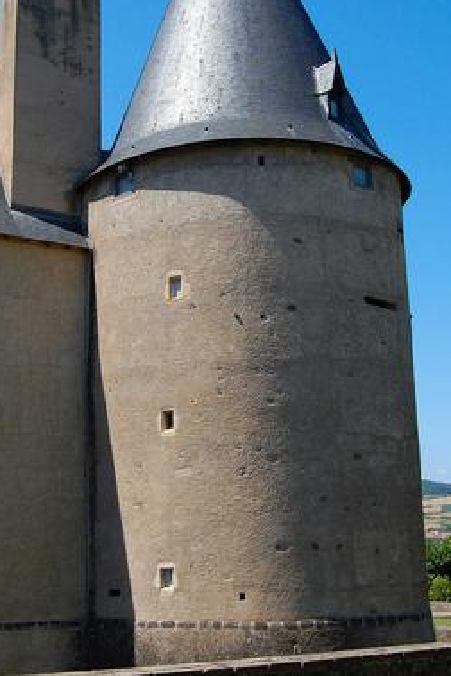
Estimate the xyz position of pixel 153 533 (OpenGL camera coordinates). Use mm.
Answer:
(-1337, -3600, -18783)

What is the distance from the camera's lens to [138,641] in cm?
1858

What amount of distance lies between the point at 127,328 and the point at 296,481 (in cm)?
455

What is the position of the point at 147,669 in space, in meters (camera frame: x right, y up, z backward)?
(-0.96, -4.09, -12.65)

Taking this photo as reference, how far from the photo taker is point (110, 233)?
20.8 meters

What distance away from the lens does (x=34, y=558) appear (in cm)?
1935

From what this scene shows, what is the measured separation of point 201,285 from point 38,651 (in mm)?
7510

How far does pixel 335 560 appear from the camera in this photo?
723 inches

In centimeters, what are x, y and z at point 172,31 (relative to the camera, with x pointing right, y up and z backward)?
(-115, 672, -2194)

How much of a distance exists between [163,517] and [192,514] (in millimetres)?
636

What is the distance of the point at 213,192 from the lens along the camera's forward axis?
19.5 meters

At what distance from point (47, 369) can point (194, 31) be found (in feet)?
25.7

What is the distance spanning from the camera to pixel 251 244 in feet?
63.1

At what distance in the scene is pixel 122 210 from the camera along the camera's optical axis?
2065 cm

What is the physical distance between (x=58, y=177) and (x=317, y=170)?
5739 mm

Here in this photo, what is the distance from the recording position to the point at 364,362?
19.7m

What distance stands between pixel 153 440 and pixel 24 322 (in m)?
3.58

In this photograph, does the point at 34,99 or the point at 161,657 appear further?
the point at 34,99

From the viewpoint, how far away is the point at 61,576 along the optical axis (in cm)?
1964
